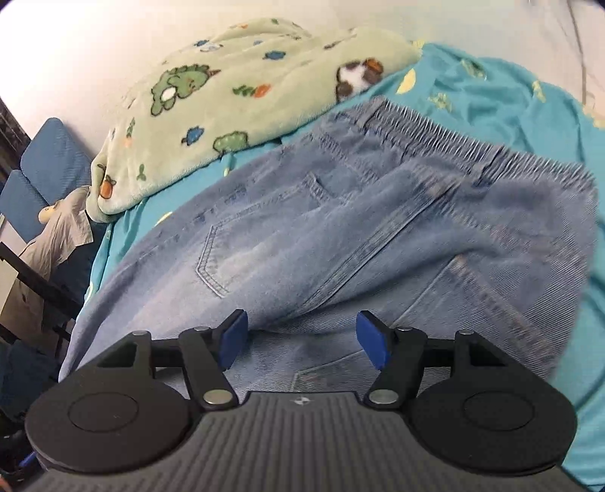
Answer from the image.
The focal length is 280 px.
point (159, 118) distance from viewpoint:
21.0 inches
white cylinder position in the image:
Not in the image
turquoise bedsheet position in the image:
(492, 91)
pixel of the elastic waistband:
(446, 133)
